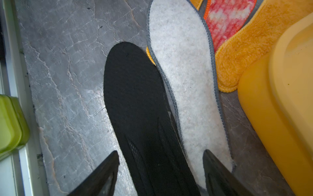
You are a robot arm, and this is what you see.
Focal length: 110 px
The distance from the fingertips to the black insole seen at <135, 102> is 7.8 cm.
